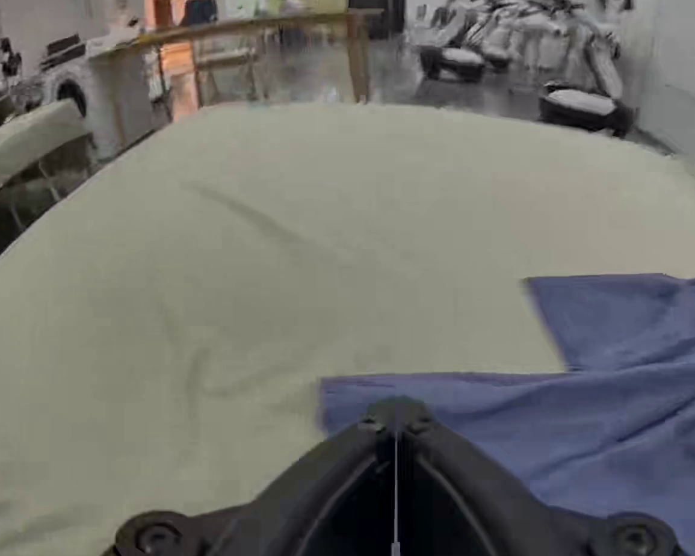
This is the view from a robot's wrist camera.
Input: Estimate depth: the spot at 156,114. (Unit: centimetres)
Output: I'd say 221.1 cm.
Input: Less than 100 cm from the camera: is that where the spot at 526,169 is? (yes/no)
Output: Yes
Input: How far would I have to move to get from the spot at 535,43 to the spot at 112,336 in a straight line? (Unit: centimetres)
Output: Close to 427.5 cm.
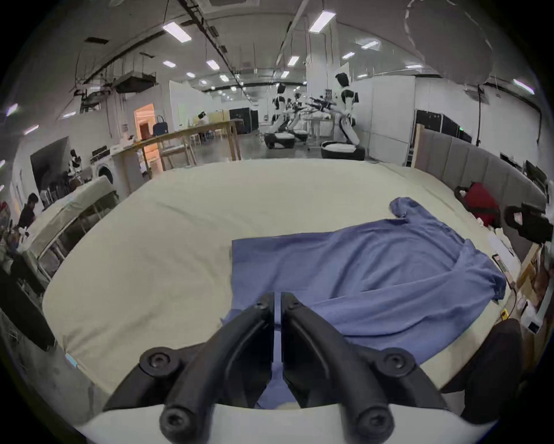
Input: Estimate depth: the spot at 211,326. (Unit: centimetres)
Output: I'd say 19.8 cm.
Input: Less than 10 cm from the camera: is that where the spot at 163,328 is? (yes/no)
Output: No
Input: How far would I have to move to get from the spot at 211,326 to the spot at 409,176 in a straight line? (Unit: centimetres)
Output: Close to 118.5 cm.
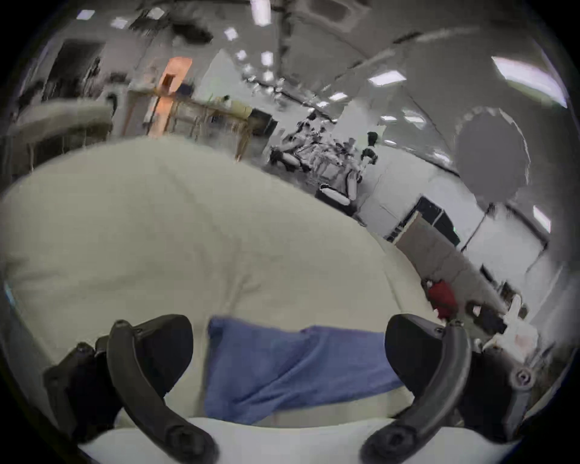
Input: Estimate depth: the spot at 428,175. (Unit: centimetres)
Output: I'd say 218.9 cm.
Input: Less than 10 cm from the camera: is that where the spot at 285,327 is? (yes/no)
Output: No
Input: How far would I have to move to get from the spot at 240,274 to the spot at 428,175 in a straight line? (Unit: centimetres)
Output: Close to 324.9 cm.
